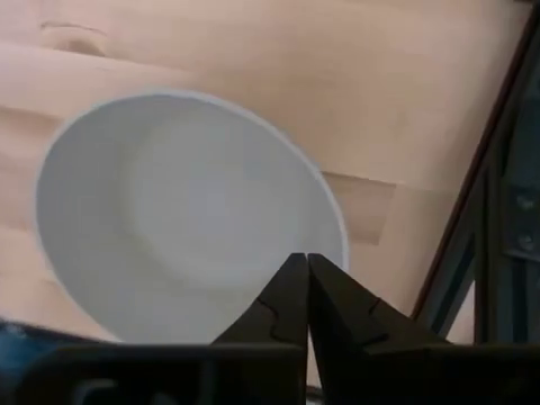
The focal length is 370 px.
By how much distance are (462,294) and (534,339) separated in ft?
0.266

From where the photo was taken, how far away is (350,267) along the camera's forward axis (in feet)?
0.848

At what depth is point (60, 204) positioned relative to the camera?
0.227 metres

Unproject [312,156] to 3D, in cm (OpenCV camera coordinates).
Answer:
(2.6, -2.8, 22.7)

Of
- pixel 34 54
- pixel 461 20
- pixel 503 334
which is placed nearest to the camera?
pixel 503 334

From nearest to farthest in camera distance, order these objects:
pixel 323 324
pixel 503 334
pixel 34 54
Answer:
pixel 323 324
pixel 503 334
pixel 34 54

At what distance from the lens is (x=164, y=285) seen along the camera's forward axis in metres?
0.270

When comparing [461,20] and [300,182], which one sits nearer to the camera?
[461,20]

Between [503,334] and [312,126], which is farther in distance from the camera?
[312,126]

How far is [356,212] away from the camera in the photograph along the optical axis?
0.240 metres

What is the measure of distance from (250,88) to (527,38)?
146mm

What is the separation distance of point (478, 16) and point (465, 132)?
2.37 inches

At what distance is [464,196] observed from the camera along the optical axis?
0.719ft

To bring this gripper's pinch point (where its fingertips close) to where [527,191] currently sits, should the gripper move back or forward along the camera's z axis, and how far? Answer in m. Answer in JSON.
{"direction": "forward", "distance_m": 0.063}

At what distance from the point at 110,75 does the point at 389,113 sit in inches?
6.67

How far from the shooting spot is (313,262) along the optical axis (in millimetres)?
96

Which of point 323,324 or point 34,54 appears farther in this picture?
point 34,54

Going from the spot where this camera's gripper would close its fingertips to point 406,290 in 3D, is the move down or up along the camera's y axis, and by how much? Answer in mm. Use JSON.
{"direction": "down", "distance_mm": 44}

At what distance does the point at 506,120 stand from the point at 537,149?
2.1 cm

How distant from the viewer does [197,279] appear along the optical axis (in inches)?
10.81

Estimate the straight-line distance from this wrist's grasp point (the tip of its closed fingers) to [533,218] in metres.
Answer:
0.126

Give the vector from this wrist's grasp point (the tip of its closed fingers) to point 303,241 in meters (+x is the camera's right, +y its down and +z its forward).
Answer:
(0.009, 0.006, 0.135)

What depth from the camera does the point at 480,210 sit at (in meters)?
0.190

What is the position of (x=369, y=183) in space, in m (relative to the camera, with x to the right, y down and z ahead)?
(0.063, -0.012, 0.230)

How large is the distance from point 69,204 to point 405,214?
0.705 feet

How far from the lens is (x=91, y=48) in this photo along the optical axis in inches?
8.64

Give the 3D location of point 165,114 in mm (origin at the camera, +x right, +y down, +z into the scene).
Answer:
(-62, -52, 218)
